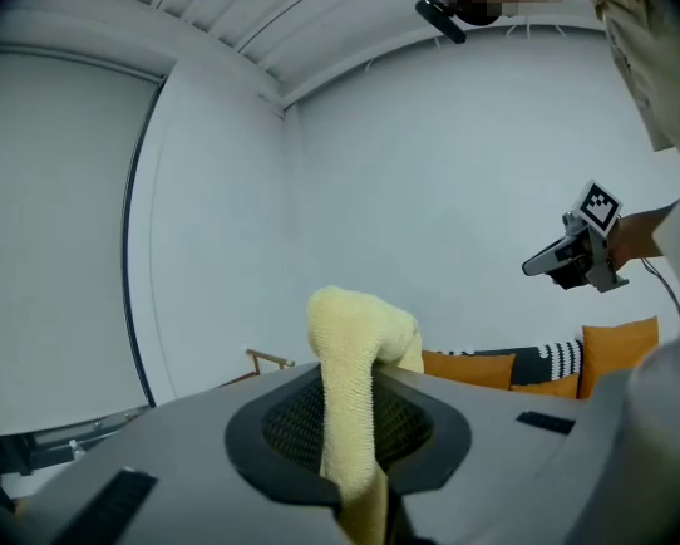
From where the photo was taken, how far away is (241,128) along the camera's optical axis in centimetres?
108.2

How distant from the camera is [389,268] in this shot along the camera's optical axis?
110.1cm

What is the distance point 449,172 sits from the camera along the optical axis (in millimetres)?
897

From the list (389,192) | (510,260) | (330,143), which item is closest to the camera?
(510,260)

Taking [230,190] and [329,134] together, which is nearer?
[230,190]

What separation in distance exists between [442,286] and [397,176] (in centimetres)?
71.0

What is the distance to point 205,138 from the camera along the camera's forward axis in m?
0.86

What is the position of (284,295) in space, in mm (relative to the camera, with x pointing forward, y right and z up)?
(1245, -377, -158)

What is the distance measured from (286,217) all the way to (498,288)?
4.642 ft

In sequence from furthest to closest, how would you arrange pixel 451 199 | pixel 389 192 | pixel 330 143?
pixel 330 143
pixel 389 192
pixel 451 199

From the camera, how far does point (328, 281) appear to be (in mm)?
1334

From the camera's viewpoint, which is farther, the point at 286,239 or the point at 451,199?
the point at 286,239

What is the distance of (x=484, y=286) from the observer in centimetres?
82.9

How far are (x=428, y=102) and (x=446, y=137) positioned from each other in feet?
1.06

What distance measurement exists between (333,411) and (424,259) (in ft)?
3.38

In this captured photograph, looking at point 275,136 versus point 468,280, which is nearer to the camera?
point 468,280

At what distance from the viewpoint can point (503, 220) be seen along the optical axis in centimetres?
76.7

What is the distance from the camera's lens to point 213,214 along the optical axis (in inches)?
36.10

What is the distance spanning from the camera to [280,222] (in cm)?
130.0

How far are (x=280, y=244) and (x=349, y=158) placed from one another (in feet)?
2.59

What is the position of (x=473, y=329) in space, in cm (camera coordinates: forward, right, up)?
(85.3, 69.8, -30.4)

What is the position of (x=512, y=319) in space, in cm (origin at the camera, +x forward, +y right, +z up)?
(74.8, 86.9, -24.6)

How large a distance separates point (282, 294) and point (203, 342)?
566 mm
